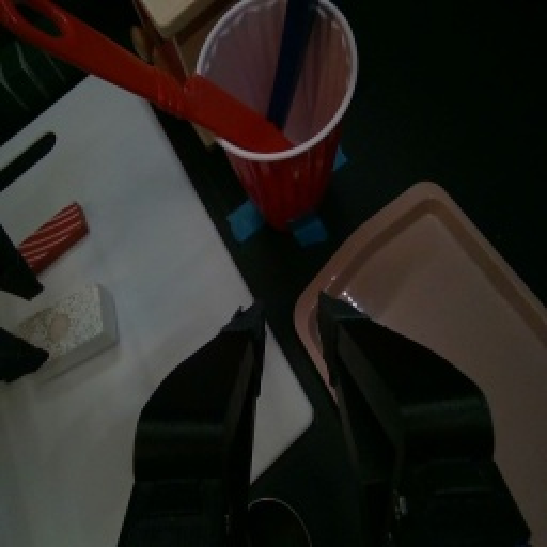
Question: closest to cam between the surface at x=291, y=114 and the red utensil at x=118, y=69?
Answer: The red utensil at x=118, y=69

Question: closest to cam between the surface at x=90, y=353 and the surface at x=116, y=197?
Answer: The surface at x=90, y=353

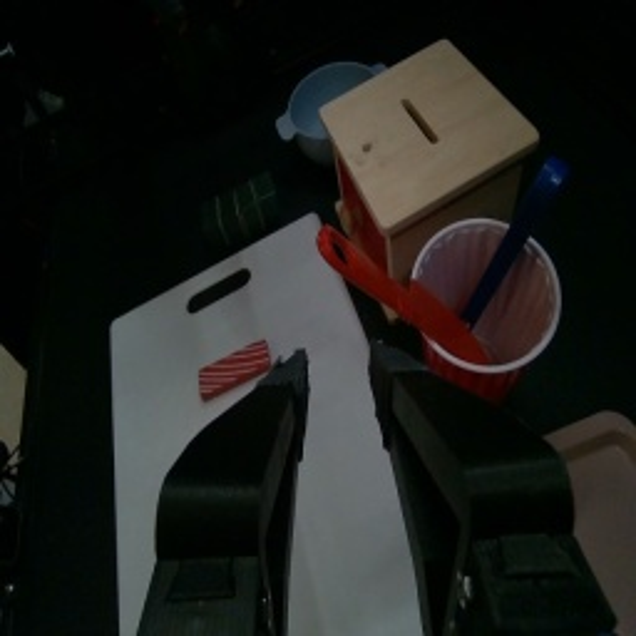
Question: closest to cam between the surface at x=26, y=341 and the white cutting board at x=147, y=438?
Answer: The white cutting board at x=147, y=438

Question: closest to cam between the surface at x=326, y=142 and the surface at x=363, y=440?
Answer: The surface at x=363, y=440

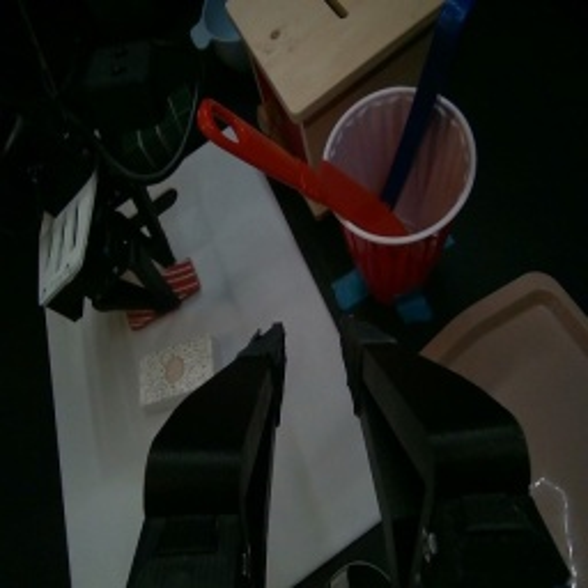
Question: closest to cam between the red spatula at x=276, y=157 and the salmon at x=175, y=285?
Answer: The red spatula

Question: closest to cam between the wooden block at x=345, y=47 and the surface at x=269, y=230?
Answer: The wooden block at x=345, y=47

